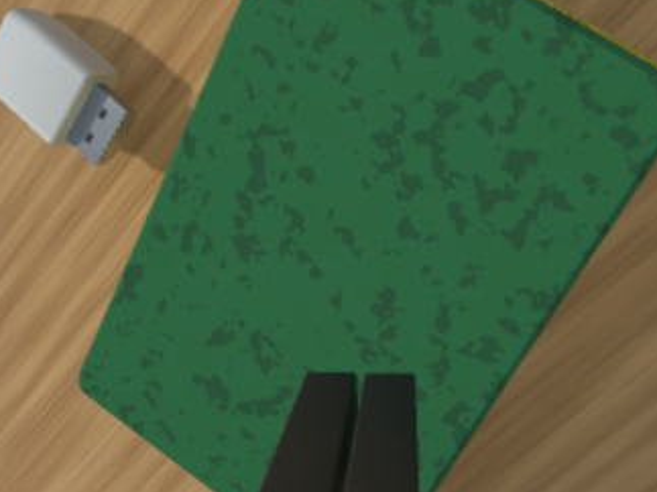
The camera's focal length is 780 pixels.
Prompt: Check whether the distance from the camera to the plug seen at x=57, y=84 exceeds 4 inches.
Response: Yes.

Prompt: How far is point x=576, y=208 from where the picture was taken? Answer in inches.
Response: Close to 3.9 inches.

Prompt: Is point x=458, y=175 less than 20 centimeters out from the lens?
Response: Yes.

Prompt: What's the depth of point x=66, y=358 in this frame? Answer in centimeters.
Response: It's 18.9 centimeters away.

